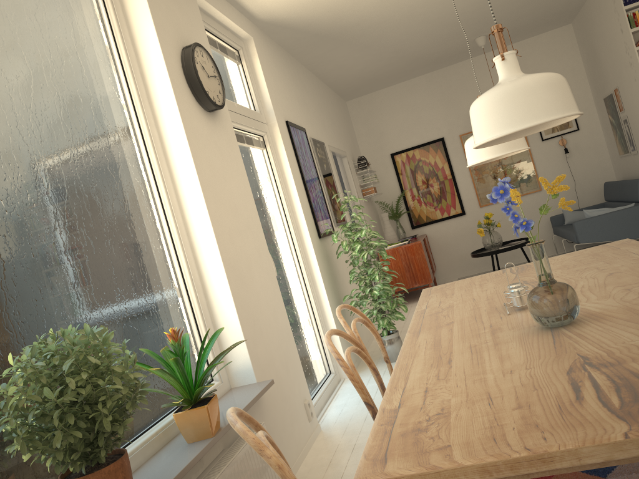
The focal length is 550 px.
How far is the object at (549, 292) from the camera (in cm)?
136.9
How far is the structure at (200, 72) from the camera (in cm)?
302.2
